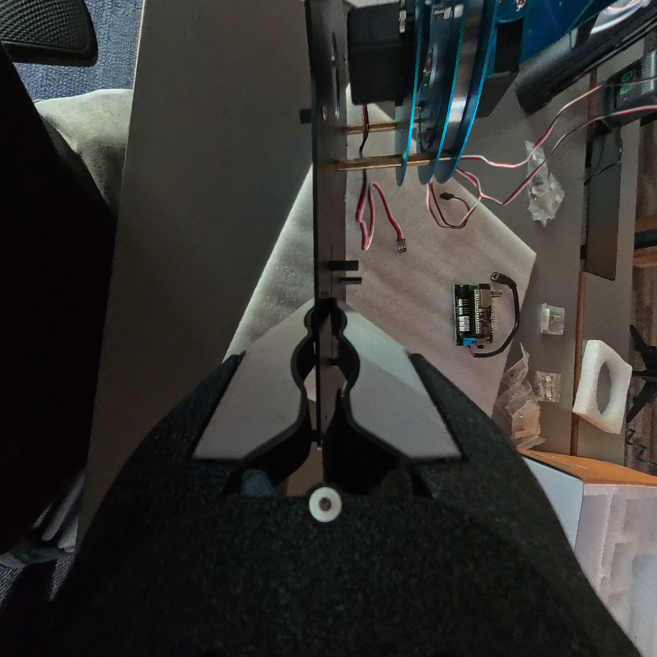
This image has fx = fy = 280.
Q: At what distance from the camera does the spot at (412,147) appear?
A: Approx. 10.2 in
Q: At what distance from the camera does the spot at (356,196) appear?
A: Approx. 10.1 in
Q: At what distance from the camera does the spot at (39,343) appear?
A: Approx. 6.8 in
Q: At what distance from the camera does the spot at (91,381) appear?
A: Approx. 8.1 in
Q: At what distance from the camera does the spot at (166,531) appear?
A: Approx. 1.9 in
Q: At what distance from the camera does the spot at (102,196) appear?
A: Approx. 9.9 in
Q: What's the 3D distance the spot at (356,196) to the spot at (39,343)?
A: Approx. 10.3 in
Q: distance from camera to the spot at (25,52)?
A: Approx. 8.9 in
